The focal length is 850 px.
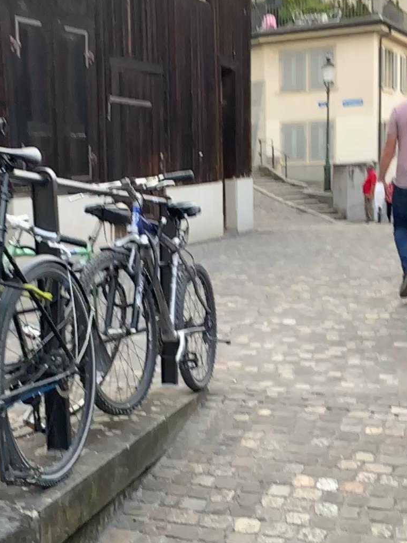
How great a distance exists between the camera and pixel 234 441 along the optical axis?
3.75 metres

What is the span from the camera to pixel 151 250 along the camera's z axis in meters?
4.03

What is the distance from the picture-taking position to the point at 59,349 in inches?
108

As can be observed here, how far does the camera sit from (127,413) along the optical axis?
11.2ft

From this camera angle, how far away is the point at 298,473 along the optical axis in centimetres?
340

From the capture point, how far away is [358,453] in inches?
141

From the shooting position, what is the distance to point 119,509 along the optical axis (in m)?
3.11

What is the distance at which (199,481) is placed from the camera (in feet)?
11.0

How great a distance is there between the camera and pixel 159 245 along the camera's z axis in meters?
4.05
